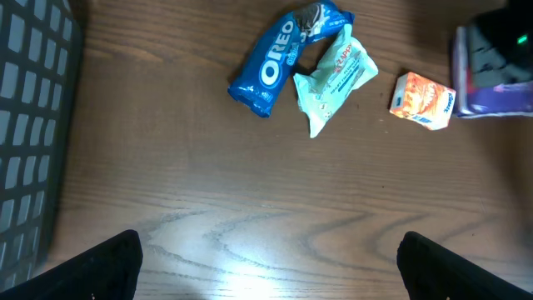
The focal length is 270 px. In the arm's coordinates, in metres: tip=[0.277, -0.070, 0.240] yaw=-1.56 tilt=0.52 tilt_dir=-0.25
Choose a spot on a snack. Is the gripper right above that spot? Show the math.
Snack: pixel (346, 67)
Going straight down, the gripper lands at: (238, 184)
Gap right in the image ≈ 0.121 m
Gap up in the image ≈ 0.140 m
Image right, in the arm's axes = (cos(yaw), sin(yaw)) = (cos(-1.56), sin(-1.56)) = (0.011, -1.000)
Image up, in the arm's axes = (-sin(yaw), cos(yaw)) = (1.000, 0.011)
Move = gap right * image right + gap up * image up = 0.121 * (0.011, -1.000) + 0.140 * (1.000, 0.011) = (0.141, -0.119) m
Goal = tip + move = (0.277, -0.070) + (0.141, -0.119) = (0.418, -0.189) m
Distance to move = sqrt(0.141^2 + (-0.119)^2) = 0.185 m
Lined up (within 0.02 m)? 0.185 >= 0.02, so no
